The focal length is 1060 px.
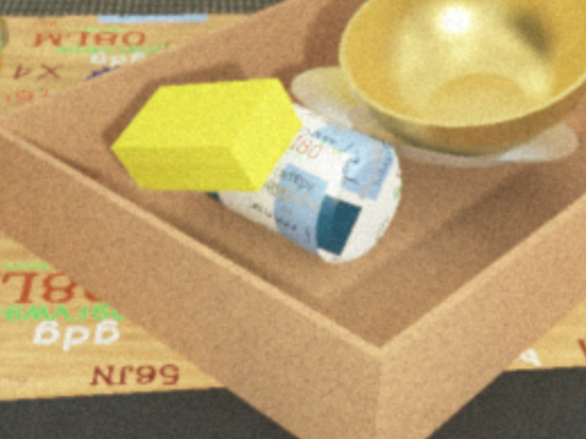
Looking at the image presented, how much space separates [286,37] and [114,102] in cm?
16.9

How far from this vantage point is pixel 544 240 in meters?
0.540

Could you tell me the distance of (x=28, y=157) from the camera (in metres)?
0.595

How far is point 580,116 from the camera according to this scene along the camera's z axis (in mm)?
802

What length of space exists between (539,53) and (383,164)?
14.7 centimetres

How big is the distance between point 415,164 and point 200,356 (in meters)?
0.251

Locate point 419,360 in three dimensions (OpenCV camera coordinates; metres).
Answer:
(0.056, 0.063, 0.484)

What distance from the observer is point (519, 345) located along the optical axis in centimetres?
57.1

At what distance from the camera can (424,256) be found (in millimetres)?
645

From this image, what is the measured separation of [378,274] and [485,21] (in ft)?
0.636

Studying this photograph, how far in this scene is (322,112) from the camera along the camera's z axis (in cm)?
65.5

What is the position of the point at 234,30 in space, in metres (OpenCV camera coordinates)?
(-0.042, -0.135, 0.750)

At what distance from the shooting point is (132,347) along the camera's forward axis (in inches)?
22.45

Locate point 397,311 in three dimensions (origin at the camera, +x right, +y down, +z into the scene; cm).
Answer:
(5.8, 5.1, 60.1)

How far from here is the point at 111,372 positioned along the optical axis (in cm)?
55.3

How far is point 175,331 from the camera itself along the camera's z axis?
0.560 m
